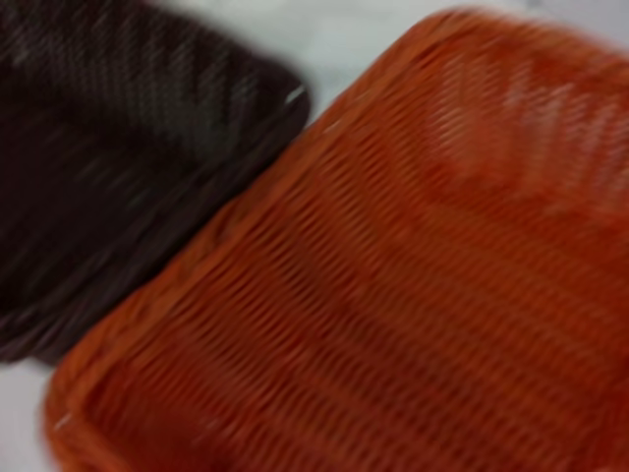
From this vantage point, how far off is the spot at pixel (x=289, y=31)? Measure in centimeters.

45.9

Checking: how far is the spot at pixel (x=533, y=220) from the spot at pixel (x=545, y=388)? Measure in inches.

4.1

